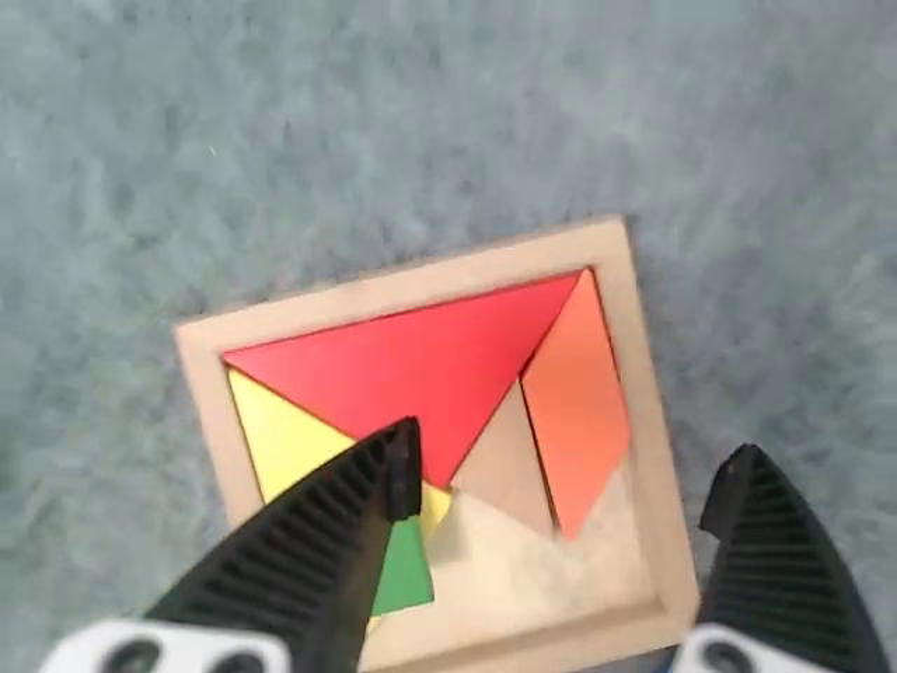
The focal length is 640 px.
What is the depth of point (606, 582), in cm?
18.1
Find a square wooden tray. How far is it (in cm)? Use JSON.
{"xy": [422, 276], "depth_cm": 16.5}
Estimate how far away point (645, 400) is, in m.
0.17
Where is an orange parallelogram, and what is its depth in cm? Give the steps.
Location: (576, 407)
Opposite edges: (528, 415), (622, 392)
Apparent span = sqrt((622 - 528)^2 + (415 - 392)^2) = 97 px
Physical span: about 2.6 cm
Distance = focal length * physical span / apparent span = 640 * 2.6 / 97 = 17.2 cm
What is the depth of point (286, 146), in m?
0.17
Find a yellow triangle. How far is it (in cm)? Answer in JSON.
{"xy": [289, 436], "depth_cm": 16.8}
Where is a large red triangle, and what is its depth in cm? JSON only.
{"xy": [422, 366], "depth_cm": 16.7}
